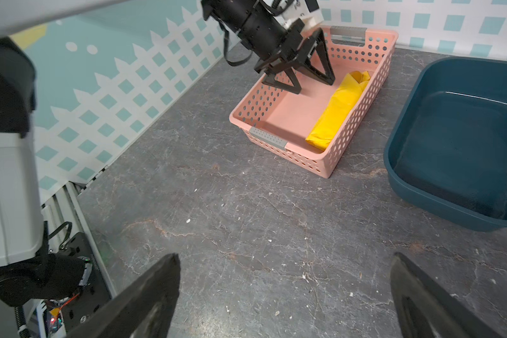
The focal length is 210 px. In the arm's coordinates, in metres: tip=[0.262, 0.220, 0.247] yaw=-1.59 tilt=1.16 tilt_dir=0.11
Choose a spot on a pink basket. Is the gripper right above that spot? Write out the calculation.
Pink basket: pixel (275, 114)
Going straight down, the gripper lands at: (332, 307)
Error right in the picture ~ -0.079 m
Error up in the picture ~ 0.340 m
Picture right, in the arm's axes = (cos(yaw), sin(yaw)) = (cos(-1.59), sin(-1.59)) = (-0.019, -1.000)
Picture up, in the arm's axes = (-sin(yaw), cos(yaw)) = (1.000, -0.019)
Move = error right * picture right + error up * picture up = -0.079 * (-0.019, -1.000) + 0.340 * (1.000, -0.019) = (0.342, 0.073) m
Goal = tip + move = (0.262, 0.220) + (0.342, 0.073) = (0.604, 0.293) m
Distance to move = sqrt(0.342**2 + 0.073**2) = 0.350 m
Lined up (within 0.02 m)? 0.350 >= 0.02, so no
